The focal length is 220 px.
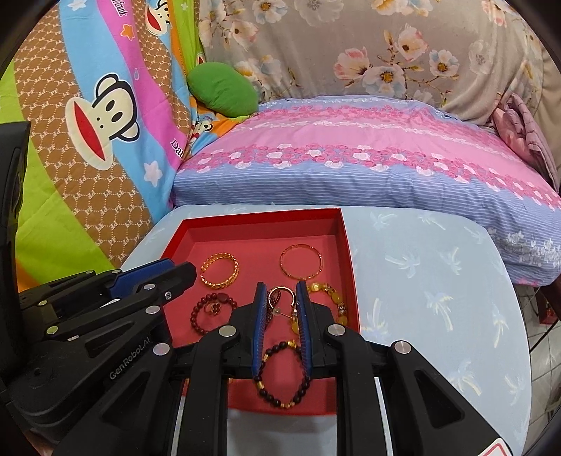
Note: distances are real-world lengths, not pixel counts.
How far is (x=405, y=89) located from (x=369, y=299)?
1074 millimetres

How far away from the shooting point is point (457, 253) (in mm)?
240

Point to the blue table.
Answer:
(438, 288)

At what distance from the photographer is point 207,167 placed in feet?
1.599

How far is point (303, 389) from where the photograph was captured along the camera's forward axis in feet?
0.530

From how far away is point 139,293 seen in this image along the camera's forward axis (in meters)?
0.092

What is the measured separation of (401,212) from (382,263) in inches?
4.77

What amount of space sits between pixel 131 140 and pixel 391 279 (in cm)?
53.0

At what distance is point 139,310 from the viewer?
76 mm

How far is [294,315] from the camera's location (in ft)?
0.728

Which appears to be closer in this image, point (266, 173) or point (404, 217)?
point (404, 217)

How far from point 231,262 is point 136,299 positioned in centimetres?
21.8

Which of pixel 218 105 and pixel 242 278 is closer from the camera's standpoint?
pixel 242 278

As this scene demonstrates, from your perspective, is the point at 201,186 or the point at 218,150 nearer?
the point at 201,186

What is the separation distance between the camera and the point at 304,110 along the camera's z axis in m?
0.779

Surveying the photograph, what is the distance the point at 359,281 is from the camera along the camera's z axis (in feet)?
0.808

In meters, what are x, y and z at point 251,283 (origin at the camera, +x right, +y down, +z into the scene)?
(-0.039, 0.060, 0.271)

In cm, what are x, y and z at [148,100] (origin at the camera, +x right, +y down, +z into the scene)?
(-34.1, -34.7, 40.0)

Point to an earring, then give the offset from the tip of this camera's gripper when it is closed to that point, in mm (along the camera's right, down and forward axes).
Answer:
[281, 298], offset (-2, 37, 119)
